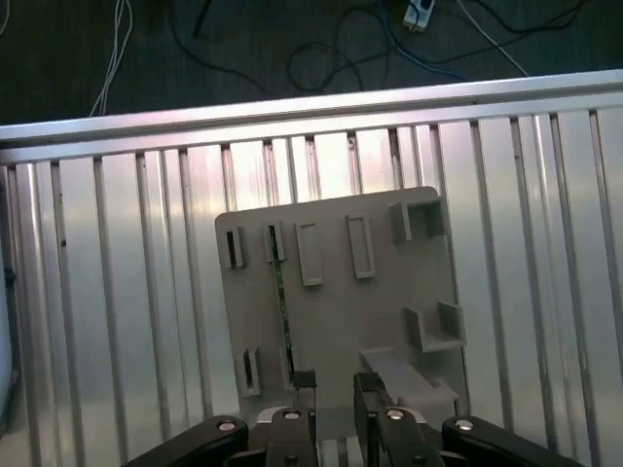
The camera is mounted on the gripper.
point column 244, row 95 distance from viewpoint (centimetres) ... 118
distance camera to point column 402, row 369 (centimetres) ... 28
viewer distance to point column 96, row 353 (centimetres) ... 35
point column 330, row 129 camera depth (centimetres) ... 36
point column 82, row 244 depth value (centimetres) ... 35
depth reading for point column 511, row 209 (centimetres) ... 37
